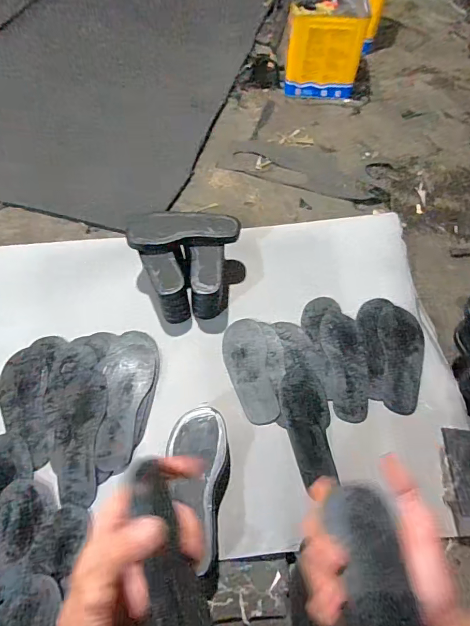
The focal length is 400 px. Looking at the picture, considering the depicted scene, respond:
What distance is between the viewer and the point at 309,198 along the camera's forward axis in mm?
1127

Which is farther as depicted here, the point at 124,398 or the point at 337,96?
the point at 337,96

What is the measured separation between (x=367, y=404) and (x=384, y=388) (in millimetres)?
50

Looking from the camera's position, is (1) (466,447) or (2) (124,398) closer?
(1) (466,447)

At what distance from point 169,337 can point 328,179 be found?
663 millimetres

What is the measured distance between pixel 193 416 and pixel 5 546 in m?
0.370

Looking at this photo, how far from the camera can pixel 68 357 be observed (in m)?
0.841

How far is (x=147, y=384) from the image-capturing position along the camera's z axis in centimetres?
80.5

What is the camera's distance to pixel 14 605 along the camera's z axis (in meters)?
0.614

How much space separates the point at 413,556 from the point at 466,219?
3.246 ft

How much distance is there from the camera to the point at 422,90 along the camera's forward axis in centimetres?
139.1

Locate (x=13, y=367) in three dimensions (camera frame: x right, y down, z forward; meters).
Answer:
(-0.467, 0.114, 0.835)

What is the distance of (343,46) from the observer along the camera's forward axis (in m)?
1.233

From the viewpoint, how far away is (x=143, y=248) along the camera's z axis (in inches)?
34.69

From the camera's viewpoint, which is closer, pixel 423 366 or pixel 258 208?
pixel 423 366

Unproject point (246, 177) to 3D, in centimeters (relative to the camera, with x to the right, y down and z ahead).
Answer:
(3.4, -39.7, 116.2)

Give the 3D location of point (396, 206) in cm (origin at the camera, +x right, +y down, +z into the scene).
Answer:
(45.0, -29.6, 110.4)

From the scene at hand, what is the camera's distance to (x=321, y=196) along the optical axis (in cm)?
112.8

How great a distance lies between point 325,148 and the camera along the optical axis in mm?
1183

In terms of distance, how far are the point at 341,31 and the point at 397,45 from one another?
0.393 meters

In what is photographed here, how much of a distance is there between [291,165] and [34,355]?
2.835 feet

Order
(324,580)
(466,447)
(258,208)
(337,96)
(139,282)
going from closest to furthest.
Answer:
(324,580) → (466,447) → (139,282) → (258,208) → (337,96)

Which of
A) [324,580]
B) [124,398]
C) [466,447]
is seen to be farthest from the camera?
[124,398]
